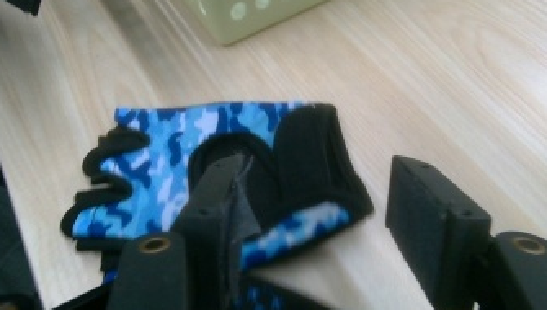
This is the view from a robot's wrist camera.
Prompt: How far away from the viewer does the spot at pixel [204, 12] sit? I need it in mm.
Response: 190 millimetres

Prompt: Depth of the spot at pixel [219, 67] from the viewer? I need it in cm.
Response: 19.8 centimetres

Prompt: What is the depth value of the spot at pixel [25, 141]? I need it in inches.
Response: 7.1 inches

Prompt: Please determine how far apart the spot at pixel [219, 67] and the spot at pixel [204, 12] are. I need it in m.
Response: 0.029 metres

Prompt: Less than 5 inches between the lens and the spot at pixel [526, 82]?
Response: No

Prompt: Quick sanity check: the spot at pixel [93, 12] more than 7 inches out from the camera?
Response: Yes

